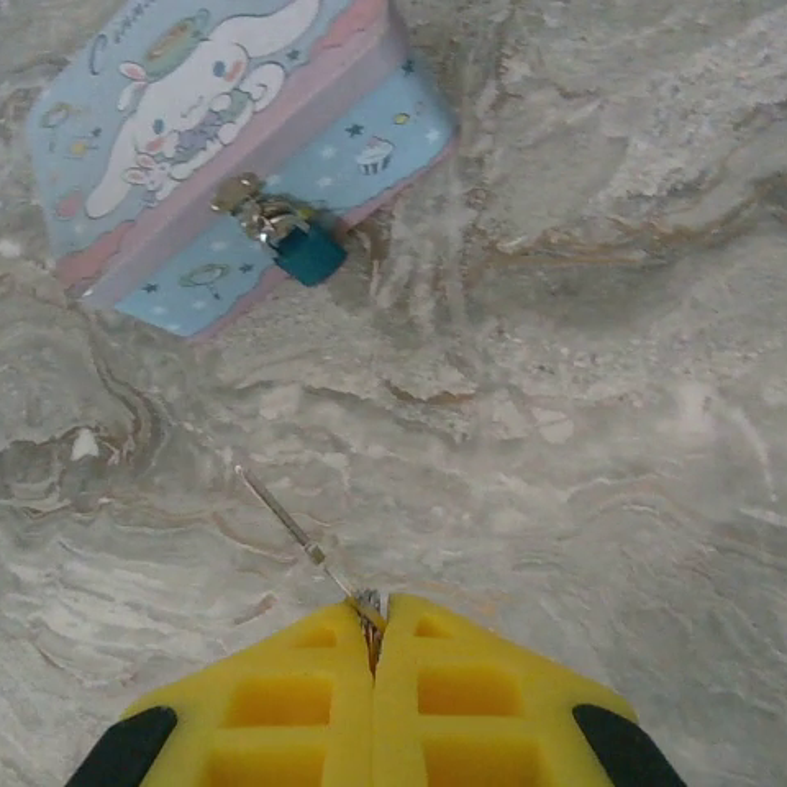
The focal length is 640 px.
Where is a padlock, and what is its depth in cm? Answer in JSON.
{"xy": [304, 250], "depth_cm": 27.9}
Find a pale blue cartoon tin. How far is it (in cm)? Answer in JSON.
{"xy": [304, 94], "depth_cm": 22.6}
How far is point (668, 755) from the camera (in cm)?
19.3
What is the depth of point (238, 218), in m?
0.261
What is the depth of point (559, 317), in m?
0.240
